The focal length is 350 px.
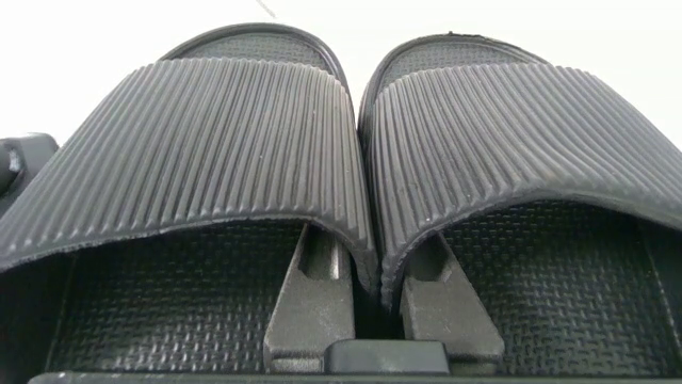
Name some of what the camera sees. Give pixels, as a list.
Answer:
- black slippers [213, 139]

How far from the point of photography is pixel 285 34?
6.35 inches

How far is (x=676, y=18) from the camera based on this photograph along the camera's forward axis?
295 millimetres

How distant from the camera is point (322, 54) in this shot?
6.09 inches
